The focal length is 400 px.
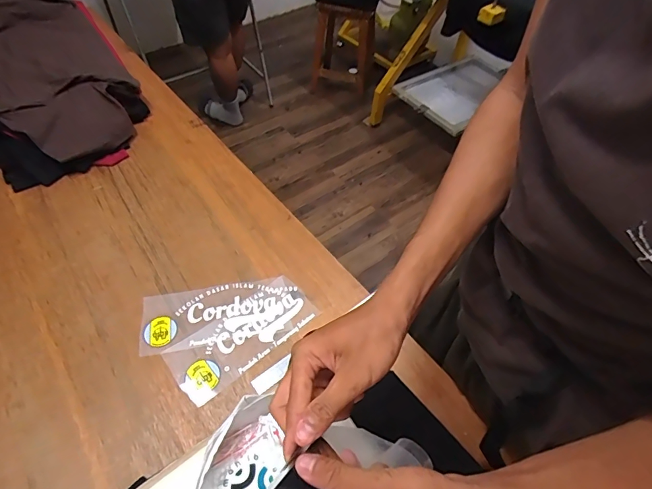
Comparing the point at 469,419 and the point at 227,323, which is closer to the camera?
the point at 469,419

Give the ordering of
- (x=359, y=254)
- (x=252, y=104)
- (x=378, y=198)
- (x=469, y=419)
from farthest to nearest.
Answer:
(x=252, y=104) > (x=378, y=198) > (x=359, y=254) > (x=469, y=419)

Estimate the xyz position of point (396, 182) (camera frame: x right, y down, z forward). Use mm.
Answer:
(367, -319, 2075)

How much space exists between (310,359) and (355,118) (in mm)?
2233

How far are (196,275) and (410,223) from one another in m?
1.317

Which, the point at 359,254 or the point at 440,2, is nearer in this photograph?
the point at 359,254

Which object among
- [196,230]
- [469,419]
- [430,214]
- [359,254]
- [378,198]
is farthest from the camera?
[378,198]

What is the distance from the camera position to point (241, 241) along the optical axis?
2.645 ft

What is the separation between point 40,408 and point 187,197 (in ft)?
1.473

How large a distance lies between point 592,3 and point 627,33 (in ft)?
0.118

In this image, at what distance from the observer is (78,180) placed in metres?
0.864

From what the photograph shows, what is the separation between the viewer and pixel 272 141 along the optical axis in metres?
2.195

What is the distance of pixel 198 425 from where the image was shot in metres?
0.588

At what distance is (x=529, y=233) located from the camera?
1.049ft

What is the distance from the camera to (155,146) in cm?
95.5

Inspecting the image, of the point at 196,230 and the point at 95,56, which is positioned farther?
the point at 95,56

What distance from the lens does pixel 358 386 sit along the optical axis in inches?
12.03

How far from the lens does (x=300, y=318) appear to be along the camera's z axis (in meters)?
0.702

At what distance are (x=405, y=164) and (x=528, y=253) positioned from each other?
190.0 cm

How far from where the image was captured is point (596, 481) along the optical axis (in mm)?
259

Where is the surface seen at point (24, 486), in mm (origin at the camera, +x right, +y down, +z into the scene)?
(-401, 323, 538)

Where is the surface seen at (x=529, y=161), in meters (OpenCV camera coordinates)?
(0.159, -0.065, 0.312)

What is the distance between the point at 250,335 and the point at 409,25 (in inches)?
100.43
